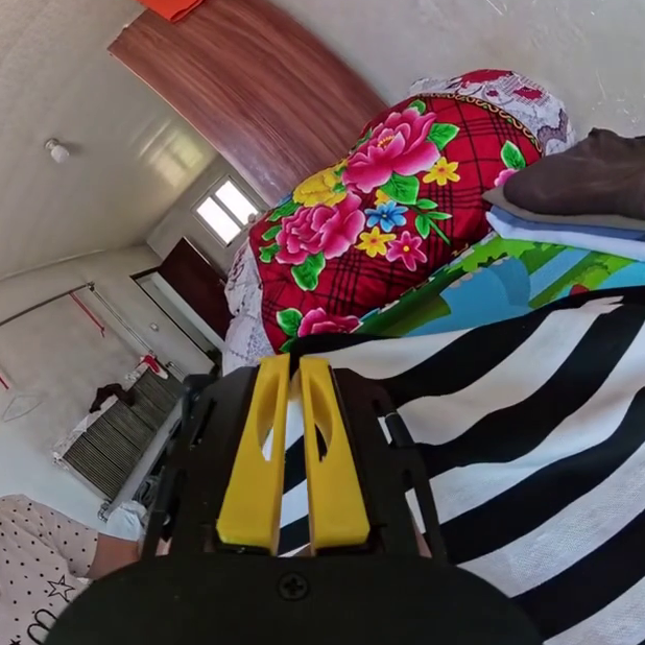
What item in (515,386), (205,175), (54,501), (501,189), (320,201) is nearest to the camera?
(515,386)

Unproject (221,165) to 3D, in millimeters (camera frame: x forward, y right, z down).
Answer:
(5317, -1934, -3213)

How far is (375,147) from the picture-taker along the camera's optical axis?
85.0 cm

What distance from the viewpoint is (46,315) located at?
9.407ft

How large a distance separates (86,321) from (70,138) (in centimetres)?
254.0

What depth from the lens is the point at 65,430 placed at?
2319 millimetres

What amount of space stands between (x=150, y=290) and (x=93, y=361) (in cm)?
224.3

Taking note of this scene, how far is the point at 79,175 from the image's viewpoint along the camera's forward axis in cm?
264.9

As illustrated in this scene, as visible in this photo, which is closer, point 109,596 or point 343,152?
point 109,596

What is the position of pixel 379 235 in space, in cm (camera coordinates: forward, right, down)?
(67.9, 13.4, -20.6)

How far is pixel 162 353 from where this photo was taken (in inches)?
173.27

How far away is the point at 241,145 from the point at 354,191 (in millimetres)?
1003

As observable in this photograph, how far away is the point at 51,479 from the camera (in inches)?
73.03

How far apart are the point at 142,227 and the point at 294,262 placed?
5.994 metres

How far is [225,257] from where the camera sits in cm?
587.2

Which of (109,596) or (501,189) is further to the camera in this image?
(501,189)

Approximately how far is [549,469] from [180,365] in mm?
5137

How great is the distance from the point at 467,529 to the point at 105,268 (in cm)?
588.9

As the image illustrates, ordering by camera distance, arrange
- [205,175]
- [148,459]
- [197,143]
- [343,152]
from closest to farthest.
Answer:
[343,152] → [148,459] → [197,143] → [205,175]

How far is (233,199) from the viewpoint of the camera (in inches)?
220.65

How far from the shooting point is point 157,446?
3.178 meters

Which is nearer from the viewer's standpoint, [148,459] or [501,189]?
[501,189]

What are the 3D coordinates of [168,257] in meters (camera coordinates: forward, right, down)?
(5.553, -3.149, -1.436)
